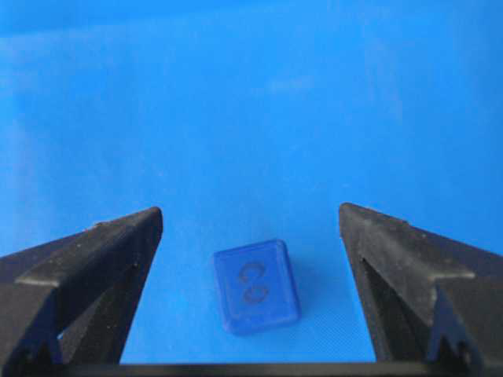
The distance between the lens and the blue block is 25.6 centimeters.
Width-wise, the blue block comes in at 3.8 centimeters.
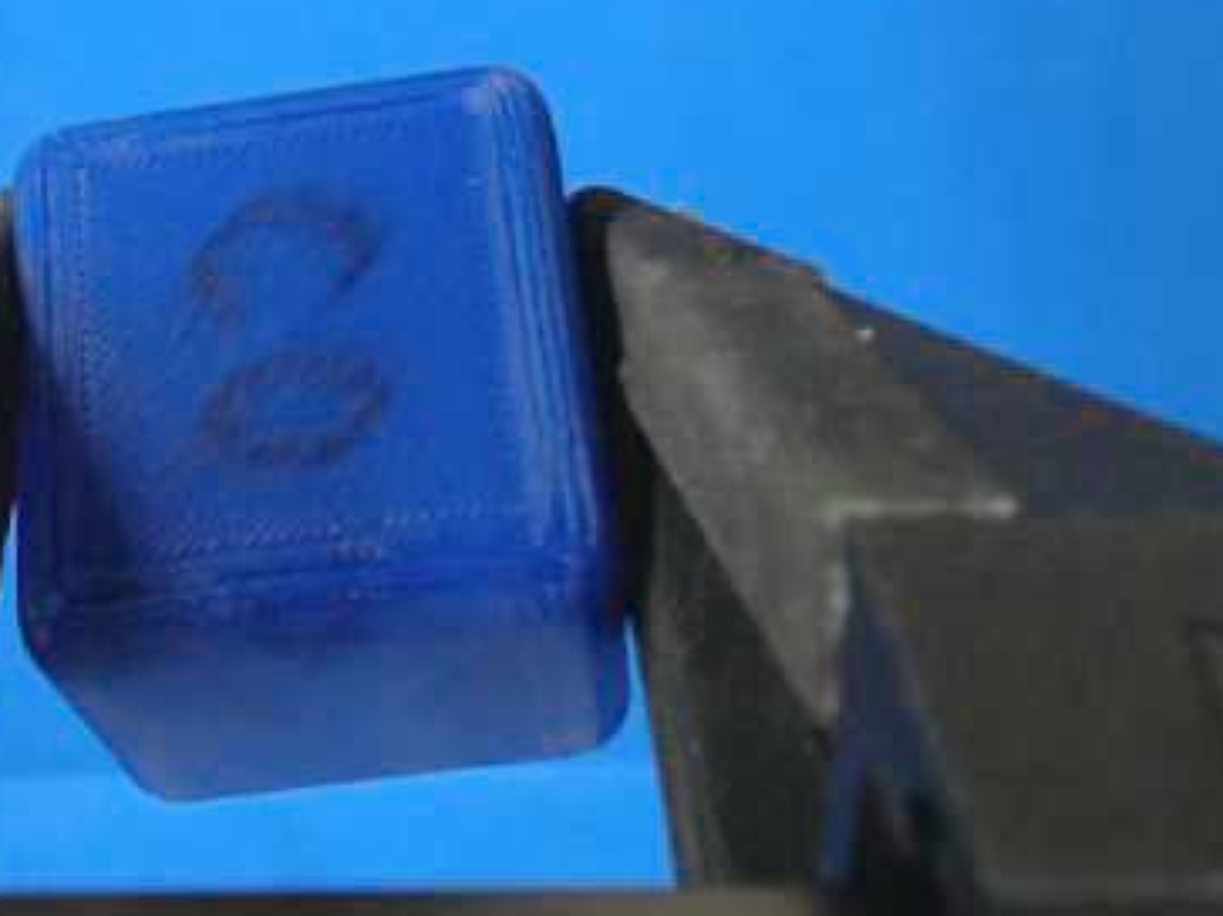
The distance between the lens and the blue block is 12.9 centimeters.
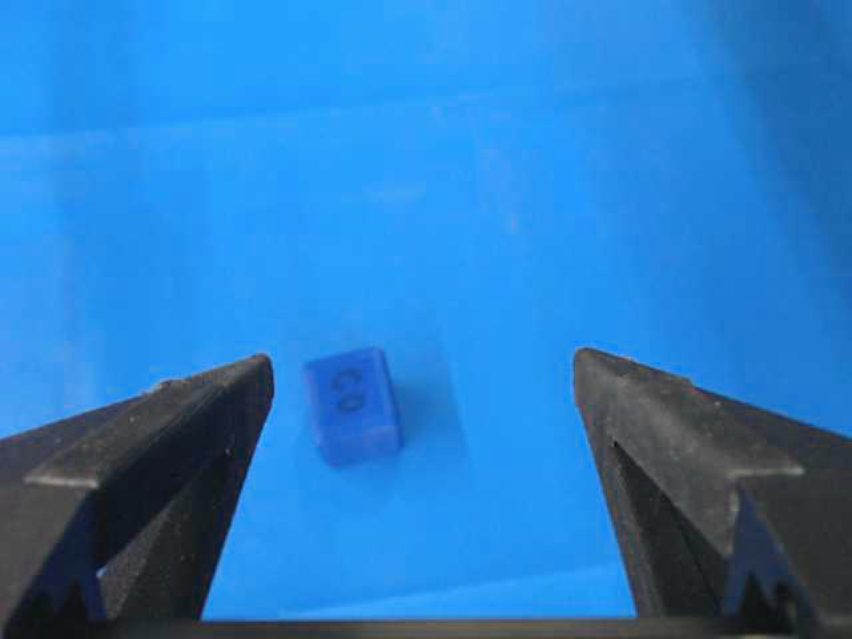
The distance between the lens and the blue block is 39.0 centimeters.
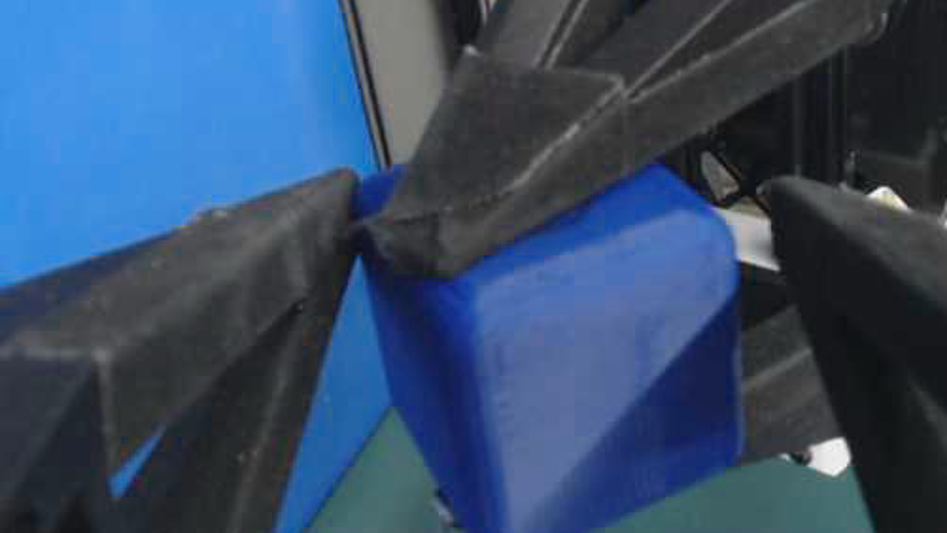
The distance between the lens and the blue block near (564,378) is 14.2 centimeters.
